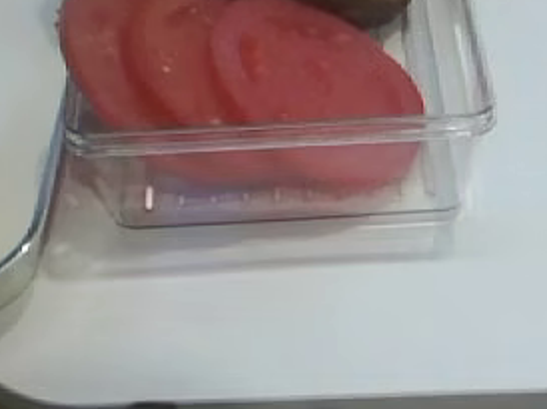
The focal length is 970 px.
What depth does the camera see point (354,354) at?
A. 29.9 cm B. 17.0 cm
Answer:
A
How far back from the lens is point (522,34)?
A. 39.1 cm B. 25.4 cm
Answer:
A
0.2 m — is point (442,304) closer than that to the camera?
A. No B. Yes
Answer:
A
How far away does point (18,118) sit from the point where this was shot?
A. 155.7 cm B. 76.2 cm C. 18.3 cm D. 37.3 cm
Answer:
D
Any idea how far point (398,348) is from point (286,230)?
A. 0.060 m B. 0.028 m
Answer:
A
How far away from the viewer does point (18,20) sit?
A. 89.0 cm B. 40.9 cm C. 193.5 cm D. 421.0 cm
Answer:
B
